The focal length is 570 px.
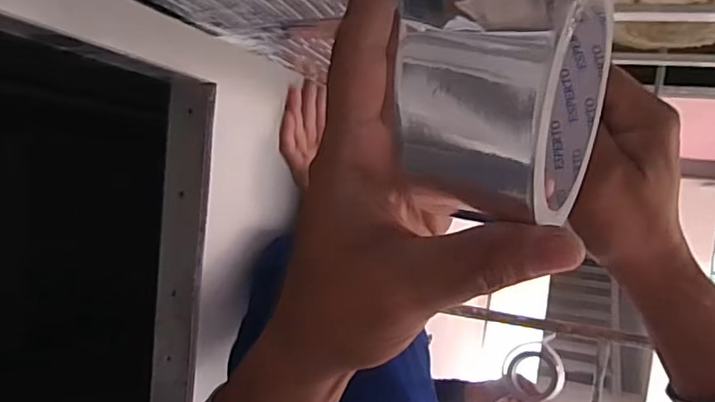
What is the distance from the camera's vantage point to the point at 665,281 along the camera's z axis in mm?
310

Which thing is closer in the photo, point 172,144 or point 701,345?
point 701,345

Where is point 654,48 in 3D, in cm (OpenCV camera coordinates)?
(82.2, -42.1, 159.1)

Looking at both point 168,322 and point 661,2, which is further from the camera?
point 661,2

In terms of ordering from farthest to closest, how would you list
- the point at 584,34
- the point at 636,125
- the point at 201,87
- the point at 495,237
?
the point at 201,87, the point at 636,125, the point at 584,34, the point at 495,237

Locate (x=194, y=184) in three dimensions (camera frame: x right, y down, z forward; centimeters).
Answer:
(-24.6, -2.4, 85.8)

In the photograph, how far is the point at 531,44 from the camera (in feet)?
0.55

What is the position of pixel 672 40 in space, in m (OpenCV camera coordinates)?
(0.857, -0.436, 1.564)

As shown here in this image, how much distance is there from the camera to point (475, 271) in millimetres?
189

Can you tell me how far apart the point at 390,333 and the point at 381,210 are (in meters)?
0.04

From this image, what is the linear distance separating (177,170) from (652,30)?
132.8cm

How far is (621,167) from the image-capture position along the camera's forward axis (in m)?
0.29

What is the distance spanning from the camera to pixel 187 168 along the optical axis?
85.0 centimetres

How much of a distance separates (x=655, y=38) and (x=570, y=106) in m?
1.55

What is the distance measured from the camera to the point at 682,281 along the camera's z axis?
307 millimetres

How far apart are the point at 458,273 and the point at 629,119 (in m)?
0.17

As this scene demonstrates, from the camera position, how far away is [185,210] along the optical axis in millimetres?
857

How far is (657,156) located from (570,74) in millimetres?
94

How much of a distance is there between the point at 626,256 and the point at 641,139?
6.4 cm

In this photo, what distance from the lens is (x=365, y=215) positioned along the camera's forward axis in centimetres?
20.3

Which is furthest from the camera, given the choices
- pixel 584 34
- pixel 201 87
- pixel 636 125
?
pixel 201 87

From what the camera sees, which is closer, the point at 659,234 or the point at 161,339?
the point at 659,234

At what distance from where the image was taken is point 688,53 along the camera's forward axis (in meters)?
1.68
